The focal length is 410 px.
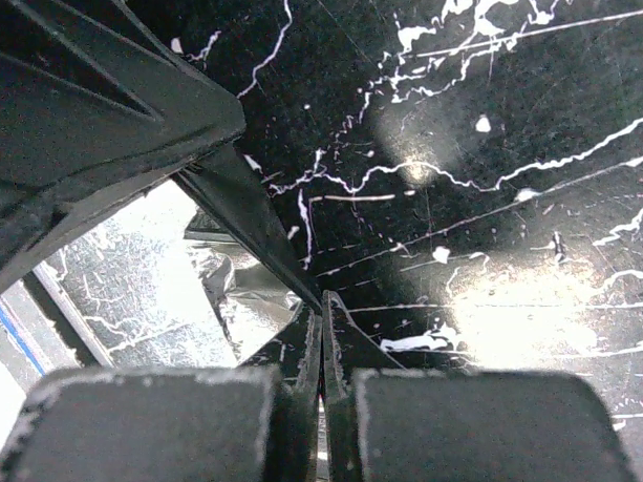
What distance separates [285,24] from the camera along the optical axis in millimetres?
147

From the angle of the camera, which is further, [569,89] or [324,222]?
[324,222]

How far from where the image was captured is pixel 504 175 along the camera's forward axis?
0.135 m

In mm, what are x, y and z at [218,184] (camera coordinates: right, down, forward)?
(-32, -18, 129)

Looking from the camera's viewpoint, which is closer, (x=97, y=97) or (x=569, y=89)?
(x=97, y=97)

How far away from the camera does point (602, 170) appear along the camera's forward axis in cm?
12.2

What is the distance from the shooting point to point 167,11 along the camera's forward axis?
0.545 ft

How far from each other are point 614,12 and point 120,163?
12.7cm

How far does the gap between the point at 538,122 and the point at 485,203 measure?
1.19 inches

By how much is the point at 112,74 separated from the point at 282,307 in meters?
0.131

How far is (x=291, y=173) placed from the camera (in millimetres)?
170

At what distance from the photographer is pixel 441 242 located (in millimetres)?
153

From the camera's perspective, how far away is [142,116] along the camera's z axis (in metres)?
0.086

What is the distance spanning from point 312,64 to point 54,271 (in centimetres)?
24.1

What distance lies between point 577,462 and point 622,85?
12.1 centimetres

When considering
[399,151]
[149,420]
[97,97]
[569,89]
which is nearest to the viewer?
[149,420]

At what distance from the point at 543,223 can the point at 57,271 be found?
29.6cm

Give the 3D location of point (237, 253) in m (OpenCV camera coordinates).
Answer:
(-0.039, 0.006, 0.190)

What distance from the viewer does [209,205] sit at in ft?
0.396

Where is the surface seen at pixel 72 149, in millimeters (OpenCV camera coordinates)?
(-40, -15, 67)

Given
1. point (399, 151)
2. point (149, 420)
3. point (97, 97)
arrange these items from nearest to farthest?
point (149, 420) < point (97, 97) < point (399, 151)

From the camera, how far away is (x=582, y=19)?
0.111 m

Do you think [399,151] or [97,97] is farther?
[399,151]
